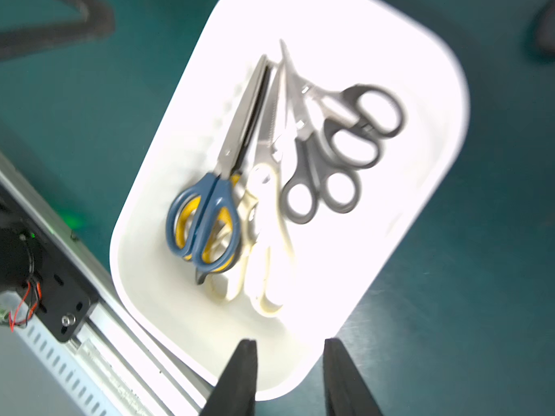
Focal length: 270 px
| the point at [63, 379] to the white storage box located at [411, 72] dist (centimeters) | 44.2 |
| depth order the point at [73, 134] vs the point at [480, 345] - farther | point at [73, 134] |
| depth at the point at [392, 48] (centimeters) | 18.0 |
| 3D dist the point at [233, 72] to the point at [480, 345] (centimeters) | 27.5 |
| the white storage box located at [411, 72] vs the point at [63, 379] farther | point at [63, 379] |
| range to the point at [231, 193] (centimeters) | 22.6 |
